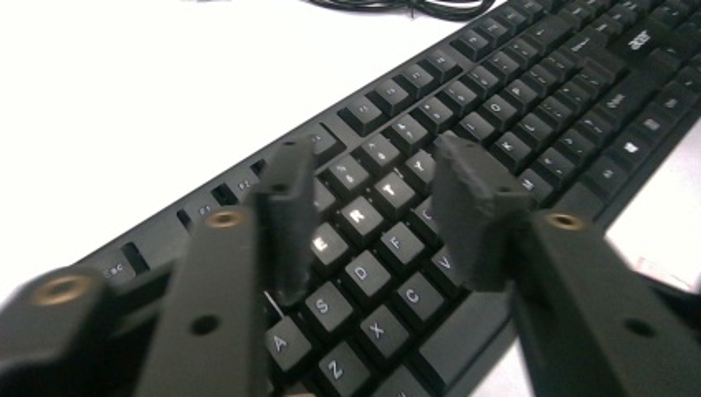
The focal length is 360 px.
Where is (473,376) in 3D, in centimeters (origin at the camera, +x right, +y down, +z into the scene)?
(4.4, 6.3, 12.6)

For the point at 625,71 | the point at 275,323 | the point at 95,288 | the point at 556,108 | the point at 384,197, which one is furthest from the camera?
the point at 625,71

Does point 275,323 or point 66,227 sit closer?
point 275,323

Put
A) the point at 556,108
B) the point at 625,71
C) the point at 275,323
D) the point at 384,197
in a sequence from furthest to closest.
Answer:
the point at 625,71 > the point at 556,108 > the point at 384,197 > the point at 275,323

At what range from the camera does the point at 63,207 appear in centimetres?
15.8

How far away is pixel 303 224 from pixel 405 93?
0.12 meters

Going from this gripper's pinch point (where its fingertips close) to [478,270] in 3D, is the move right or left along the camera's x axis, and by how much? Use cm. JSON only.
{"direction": "right", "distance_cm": 2.5}

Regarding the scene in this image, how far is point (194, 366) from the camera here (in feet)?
0.15

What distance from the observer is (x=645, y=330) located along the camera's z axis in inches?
2.09

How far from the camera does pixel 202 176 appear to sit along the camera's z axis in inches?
6.77

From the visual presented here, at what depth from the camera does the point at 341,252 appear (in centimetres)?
13.8

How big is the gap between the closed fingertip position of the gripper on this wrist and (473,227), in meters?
0.04

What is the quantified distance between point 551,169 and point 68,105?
0.24m

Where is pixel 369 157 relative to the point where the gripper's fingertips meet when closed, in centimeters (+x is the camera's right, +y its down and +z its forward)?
(0.4, -1.3, 5.2)

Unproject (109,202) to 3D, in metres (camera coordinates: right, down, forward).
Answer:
(-0.109, 0.002, 0.161)

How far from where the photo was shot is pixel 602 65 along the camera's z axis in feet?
0.67

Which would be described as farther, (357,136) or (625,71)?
(625,71)

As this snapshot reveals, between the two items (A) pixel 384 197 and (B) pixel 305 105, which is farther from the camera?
(B) pixel 305 105

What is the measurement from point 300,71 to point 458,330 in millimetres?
163

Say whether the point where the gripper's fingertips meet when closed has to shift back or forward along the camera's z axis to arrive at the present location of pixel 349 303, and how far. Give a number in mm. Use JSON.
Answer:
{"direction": "forward", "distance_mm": 23}

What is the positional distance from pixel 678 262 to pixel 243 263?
8.03 inches

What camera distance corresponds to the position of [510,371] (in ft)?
0.46

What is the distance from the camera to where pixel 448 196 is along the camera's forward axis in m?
0.10

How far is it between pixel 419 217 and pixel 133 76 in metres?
0.18

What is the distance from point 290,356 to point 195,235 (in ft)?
0.21

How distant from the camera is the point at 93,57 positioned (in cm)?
20.5

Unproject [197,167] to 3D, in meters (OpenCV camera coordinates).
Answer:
(-0.074, -0.015, 0.174)
